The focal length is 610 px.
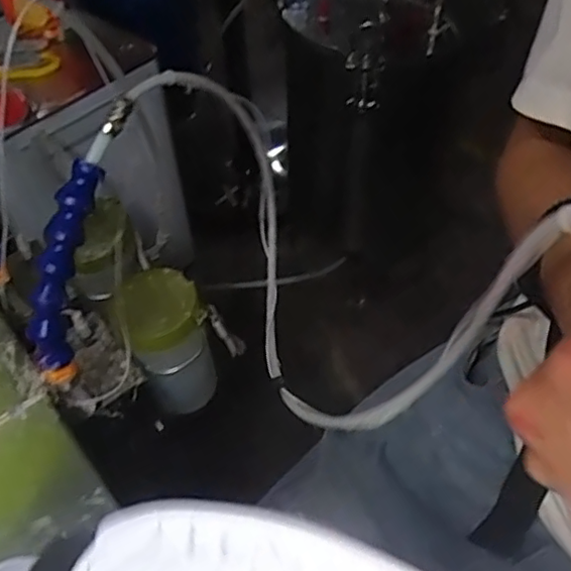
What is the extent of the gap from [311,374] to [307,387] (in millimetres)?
27

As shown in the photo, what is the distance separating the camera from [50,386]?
0.41 m

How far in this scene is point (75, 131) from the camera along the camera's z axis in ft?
2.15

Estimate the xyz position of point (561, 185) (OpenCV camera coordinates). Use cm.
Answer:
(16.1, -5.9, 35.4)

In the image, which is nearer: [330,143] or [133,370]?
[133,370]

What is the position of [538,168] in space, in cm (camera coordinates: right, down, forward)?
(15.3, -7.0, 36.6)

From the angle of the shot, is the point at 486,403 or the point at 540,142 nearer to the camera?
the point at 540,142

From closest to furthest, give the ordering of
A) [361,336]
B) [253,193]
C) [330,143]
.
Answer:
[330,143] < [361,336] < [253,193]

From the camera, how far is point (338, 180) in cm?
119.1

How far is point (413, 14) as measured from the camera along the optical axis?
37.74 inches

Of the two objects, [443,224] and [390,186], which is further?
[443,224]

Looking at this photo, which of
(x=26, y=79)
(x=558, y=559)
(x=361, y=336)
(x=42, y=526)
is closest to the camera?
(x=42, y=526)

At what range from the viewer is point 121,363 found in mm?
483

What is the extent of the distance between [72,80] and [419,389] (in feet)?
1.87

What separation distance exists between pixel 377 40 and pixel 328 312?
592 mm

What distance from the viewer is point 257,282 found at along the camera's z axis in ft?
4.38

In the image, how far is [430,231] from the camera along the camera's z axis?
1.33 meters

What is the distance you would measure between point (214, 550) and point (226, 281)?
1.04 metres

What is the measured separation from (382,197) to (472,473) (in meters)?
0.79

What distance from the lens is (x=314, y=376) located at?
1.23m

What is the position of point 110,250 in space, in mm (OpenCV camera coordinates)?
(-154, -31, 532)

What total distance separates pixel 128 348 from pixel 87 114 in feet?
1.01

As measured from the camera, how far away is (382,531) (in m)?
0.45
